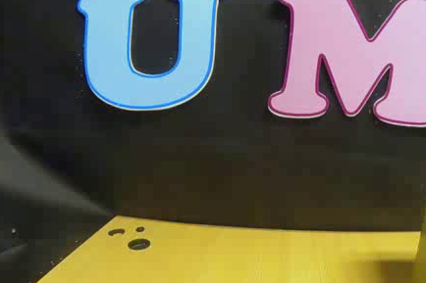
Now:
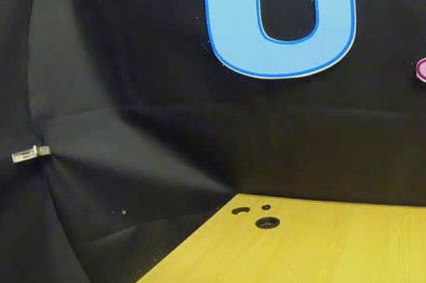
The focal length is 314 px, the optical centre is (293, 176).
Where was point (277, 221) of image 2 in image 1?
[148, 243]
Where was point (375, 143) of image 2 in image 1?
[231, 170]
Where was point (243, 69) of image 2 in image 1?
[112, 100]
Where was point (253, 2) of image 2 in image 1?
[126, 35]
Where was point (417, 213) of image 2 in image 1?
[277, 235]
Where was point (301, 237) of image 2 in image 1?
[169, 258]
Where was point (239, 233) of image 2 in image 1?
[114, 253]
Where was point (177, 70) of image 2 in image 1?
[59, 97]
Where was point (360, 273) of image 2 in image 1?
out of view
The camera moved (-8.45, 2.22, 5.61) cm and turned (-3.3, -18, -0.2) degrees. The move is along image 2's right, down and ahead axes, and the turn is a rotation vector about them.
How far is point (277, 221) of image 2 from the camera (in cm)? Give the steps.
Same point in image 1: (148, 243)
Lens distortion: too large to triangulate
Estimated depth ≈ 65.4 cm
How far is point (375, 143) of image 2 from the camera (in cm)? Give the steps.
Same point in image 1: (231, 170)
Lens distortion: too large to triangulate
Estimated depth ≈ 60.4 cm
